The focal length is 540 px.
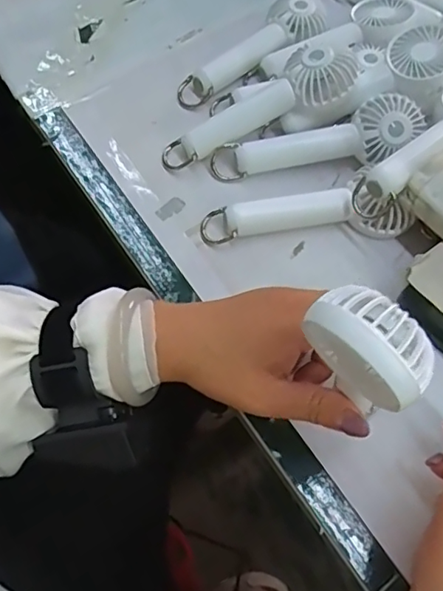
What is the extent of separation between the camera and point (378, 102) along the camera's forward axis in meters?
0.414

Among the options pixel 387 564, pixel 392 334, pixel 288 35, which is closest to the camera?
pixel 392 334

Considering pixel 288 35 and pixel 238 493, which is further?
pixel 238 493

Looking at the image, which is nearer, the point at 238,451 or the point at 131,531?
the point at 131,531

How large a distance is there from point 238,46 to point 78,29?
0.155 m

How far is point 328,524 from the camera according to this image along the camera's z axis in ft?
1.057

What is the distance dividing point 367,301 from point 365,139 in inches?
8.25

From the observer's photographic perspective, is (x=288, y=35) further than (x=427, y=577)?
Yes

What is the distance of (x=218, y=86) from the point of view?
460 mm

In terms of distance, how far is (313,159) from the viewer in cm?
42.4

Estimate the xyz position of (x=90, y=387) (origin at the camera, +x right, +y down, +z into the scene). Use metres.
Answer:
(-0.076, 0.053, 0.317)

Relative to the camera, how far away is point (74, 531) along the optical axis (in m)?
0.487

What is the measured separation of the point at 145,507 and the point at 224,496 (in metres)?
0.540

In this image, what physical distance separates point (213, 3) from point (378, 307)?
0.412m

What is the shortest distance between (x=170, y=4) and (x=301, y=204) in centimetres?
27.6

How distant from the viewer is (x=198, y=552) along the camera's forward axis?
92.9 cm

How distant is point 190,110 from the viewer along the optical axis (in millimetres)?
460

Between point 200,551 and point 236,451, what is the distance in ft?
0.590

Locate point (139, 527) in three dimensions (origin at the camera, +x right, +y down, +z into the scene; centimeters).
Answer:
(-7.4, 21.1, 49.9)

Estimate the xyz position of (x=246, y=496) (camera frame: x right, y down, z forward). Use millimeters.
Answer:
(46, 369, 1000)

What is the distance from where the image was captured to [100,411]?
1.088 ft

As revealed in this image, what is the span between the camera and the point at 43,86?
0.467m

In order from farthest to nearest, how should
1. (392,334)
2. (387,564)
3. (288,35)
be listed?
(288,35), (387,564), (392,334)
